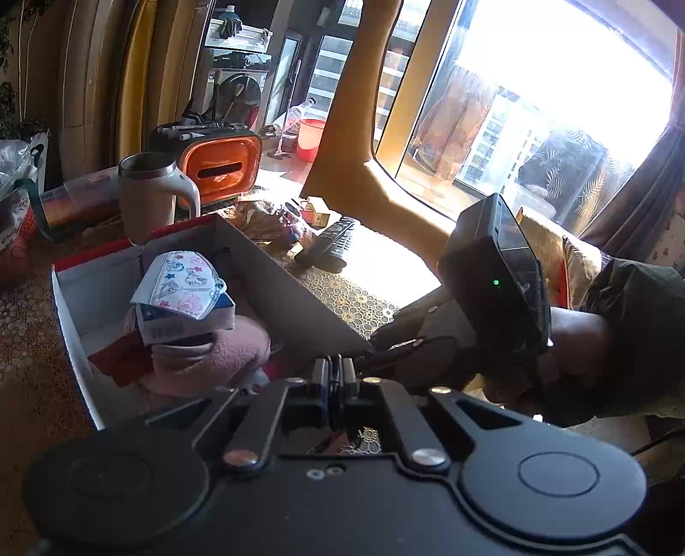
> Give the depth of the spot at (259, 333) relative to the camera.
10.1 inches.
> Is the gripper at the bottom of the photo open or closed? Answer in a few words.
Closed, or nearly so.
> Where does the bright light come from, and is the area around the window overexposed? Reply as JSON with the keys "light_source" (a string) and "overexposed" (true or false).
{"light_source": "sunlight through the window", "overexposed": true}
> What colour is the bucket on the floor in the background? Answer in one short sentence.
The bucket is red.
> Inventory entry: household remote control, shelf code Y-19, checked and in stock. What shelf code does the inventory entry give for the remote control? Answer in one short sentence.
The shelf code is Y-19.
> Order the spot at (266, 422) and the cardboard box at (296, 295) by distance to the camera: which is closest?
The spot at (266, 422).
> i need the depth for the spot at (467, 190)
88.9 inches.
